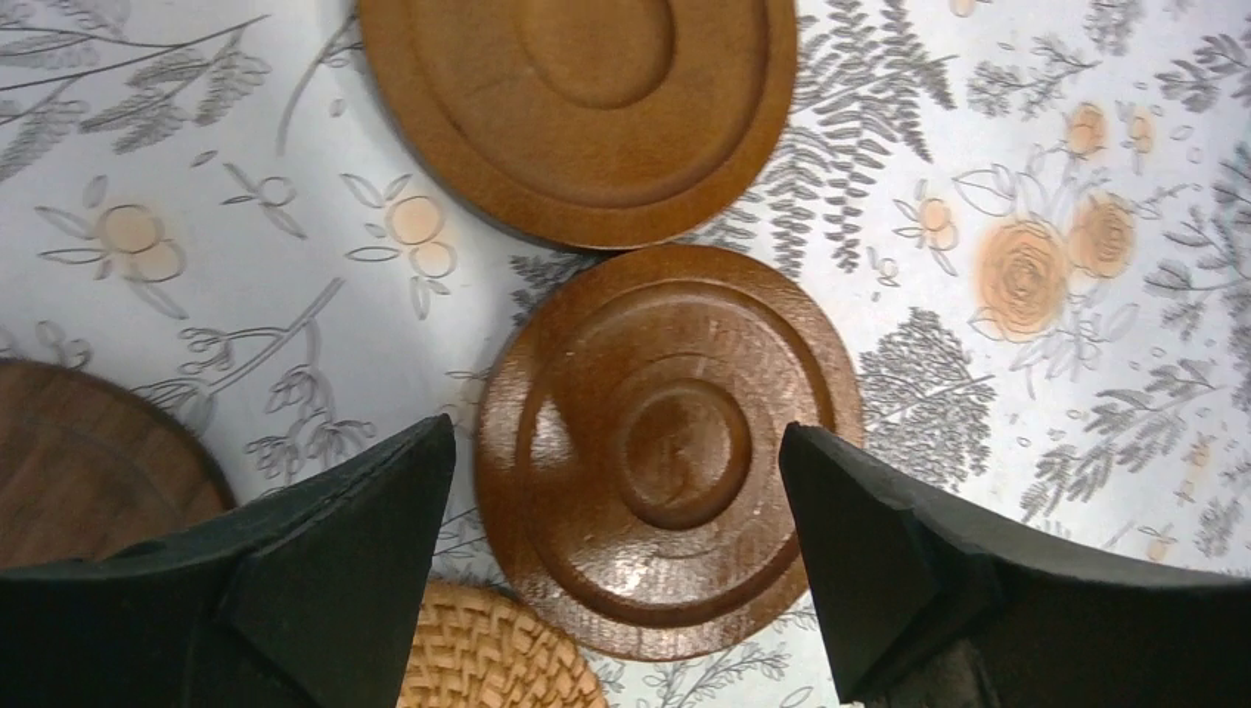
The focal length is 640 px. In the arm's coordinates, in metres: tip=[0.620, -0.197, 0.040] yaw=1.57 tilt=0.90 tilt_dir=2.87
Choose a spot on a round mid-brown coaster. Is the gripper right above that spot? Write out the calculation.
Round mid-brown coaster: pixel (679, 353)
Where the gripper would land: (602, 433)
Error right in the image ≈ 0.020 m
Error up in the image ≈ 0.021 m
Image right, in the arm's axes = (cos(yaw), sin(yaw)) = (cos(1.57), sin(1.57)) = (0.001, 1.000)
Image up, in the arm's axes = (-sin(yaw), cos(yaw)) = (-1.000, 0.001)
Move = error right × image right + error up × image up = 0.020 × (0.001, 1.000) + 0.021 × (-1.000, 0.001) = (-0.021, 0.020) m
New position = tip + move = (0.620, -0.197) + (-0.021, 0.020) = (0.599, -0.177) m
Distance to move = √((-0.021)² + 0.020²) = 0.029 m
Lined up (within 0.02 m)? 0.029 ≥ 0.02, so no
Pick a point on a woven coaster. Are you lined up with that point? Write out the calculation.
Woven coaster: pixel (493, 660)
Where the gripper would land: (602, 433)
Error right in the image ≈ -0.028 m
Error up in the image ≈ -0.056 m
Image right, in the arm's axes = (cos(yaw), sin(yaw)) = (cos(1.57), sin(1.57)) = (0.001, 1.000)
Image up, in the arm's axes = (-sin(yaw), cos(yaw)) = (-1.000, 0.001)
Move = error right × image right + error up × image up = -0.028 × (0.001, 1.000) + (-0.056) × (-1.000, 0.001) = (0.056, -0.028) m
New position = tip + move = (0.620, -0.197) + (0.056, -0.028) = (0.676, -0.225) m
Distance to move = √(0.056² + (-0.028)²) = 0.063 m
Lined up (within 0.02 m)? 0.063 ≥ 0.02, so no
